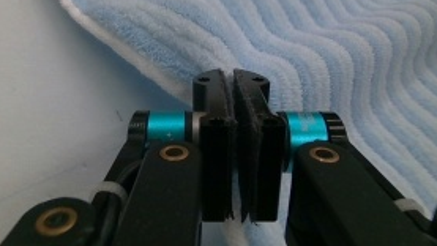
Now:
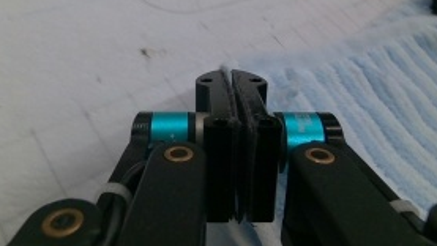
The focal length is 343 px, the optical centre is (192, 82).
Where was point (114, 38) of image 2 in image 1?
hidden
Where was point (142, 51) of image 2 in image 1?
hidden
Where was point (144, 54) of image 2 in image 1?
hidden
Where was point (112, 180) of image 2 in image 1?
on the gripper
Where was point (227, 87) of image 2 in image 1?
on the gripper
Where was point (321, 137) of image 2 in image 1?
on the gripper
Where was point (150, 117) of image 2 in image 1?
on the gripper
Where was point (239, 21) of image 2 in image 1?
hidden
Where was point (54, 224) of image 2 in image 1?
on the gripper
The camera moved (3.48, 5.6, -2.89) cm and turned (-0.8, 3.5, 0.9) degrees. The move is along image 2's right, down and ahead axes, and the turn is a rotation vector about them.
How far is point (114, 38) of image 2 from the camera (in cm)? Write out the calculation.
In image 1: hidden, so can't triangulate
Depth by eye ≈ 15.8 cm
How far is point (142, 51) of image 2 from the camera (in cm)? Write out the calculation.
In image 1: hidden, so can't triangulate
Depth by eye ≈ 15.8 cm
